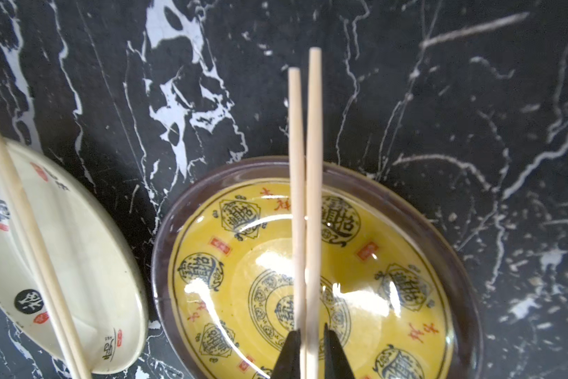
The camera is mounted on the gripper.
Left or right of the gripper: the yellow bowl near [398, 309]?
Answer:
right
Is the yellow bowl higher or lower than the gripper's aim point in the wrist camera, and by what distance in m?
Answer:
up 0.006
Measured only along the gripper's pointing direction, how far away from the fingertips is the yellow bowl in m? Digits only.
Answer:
0.012
